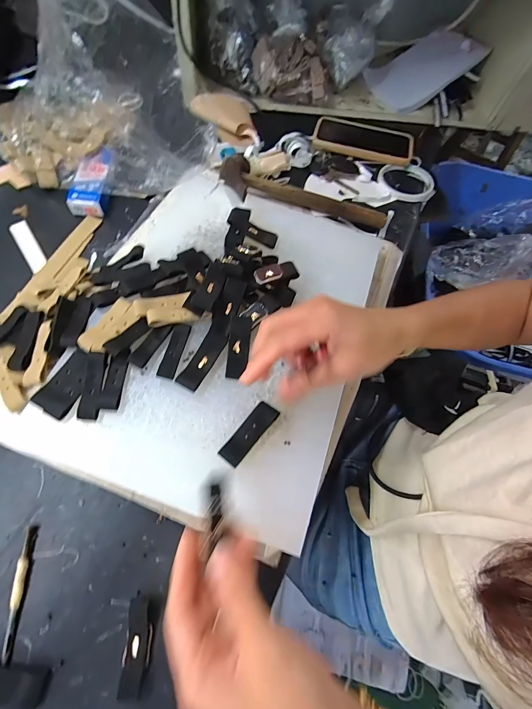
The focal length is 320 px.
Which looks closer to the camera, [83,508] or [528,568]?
[528,568]

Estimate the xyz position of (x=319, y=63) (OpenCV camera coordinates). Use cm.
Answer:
(8.7, -47.0, 51.3)

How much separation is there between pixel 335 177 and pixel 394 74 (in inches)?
12.60

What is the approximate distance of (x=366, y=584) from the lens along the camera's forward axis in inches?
14.25

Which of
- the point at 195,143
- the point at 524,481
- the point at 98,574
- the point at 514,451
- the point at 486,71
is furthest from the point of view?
the point at 486,71

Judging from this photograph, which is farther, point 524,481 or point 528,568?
point 524,481

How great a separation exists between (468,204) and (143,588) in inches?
36.71

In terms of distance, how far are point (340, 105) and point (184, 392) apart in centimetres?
59.5

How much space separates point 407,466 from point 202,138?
45.8cm

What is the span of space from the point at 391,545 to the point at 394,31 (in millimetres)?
903

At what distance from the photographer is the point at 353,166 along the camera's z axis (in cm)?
52.1

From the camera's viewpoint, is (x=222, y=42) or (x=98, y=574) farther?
(x=222, y=42)

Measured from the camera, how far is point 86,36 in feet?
1.650

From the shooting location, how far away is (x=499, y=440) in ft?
0.826

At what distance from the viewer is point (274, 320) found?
0.248 m

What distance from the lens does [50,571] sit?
0.267m

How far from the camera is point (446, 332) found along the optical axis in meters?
0.287

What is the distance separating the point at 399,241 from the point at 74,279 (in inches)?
16.81

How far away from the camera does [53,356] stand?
28.9cm

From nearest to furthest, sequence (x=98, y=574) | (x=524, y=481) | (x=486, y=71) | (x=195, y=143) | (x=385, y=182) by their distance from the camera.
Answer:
1. (x=524, y=481)
2. (x=98, y=574)
3. (x=195, y=143)
4. (x=385, y=182)
5. (x=486, y=71)

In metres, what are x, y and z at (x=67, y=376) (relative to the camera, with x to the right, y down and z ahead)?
(-0.177, 0.019, 0.284)

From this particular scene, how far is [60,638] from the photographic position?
249 mm

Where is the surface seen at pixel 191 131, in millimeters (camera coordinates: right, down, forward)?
(-96, -286, 409)
